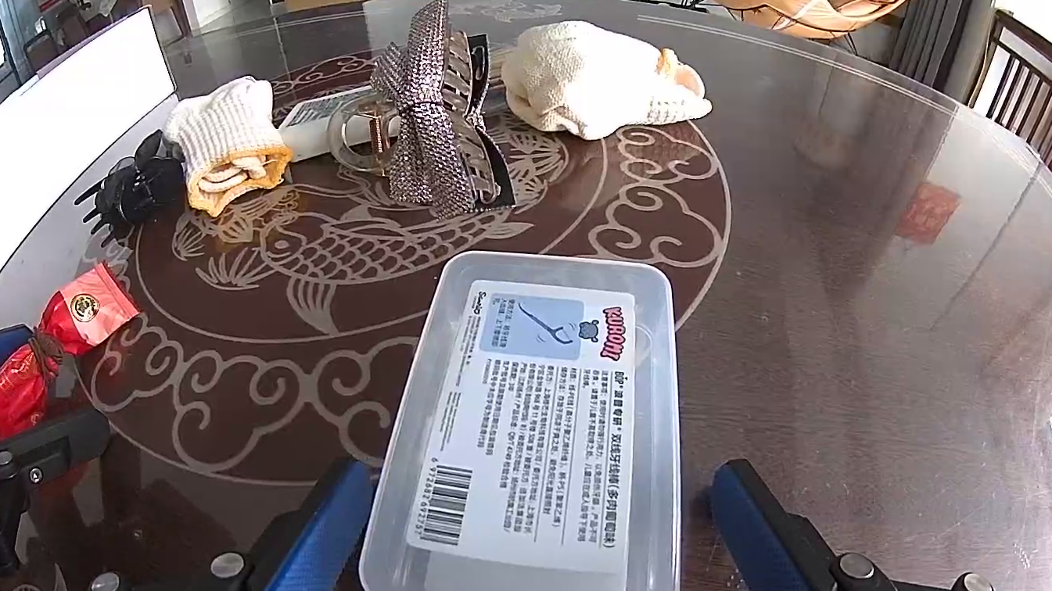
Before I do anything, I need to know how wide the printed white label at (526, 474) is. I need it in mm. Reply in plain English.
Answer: Edge to edge, the printed white label at (526, 474) spans 40 millimeters.
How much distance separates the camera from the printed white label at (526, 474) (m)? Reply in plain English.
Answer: The camera is separated from the printed white label at (526, 474) by 0.09 meters.
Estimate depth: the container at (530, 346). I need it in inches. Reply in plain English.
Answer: The container at (530, 346) has a depth from the camera of 4 inches.
